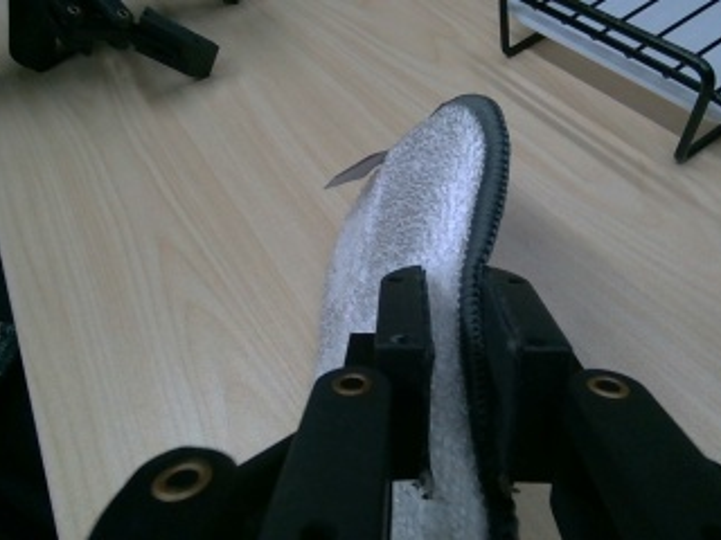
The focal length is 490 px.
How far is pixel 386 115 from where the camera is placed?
244 mm

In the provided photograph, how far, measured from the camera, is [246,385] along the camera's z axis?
0.602 feet

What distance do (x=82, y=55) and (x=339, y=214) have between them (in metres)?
0.262

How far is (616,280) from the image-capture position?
0.169 meters

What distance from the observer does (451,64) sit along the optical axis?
254mm

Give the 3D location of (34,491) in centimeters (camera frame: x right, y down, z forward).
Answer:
(-16.2, 11.1, 25.9)

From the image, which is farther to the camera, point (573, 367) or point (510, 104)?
point (510, 104)

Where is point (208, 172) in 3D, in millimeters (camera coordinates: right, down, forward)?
(-76, -49, 253)

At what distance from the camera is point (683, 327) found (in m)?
0.154

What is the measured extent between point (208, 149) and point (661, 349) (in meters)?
0.227

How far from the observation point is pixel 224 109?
0.280 metres

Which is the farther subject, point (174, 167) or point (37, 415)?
point (174, 167)

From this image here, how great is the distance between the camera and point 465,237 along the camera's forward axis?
4.02 inches

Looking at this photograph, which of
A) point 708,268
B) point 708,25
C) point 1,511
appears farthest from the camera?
point 1,511

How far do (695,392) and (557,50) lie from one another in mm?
180

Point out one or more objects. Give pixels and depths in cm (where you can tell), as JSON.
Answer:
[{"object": "rack", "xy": [701, 84], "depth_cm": 15.8}, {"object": "insole", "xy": [438, 185]}]

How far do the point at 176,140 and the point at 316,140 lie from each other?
82 mm

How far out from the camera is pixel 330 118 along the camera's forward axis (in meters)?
0.253
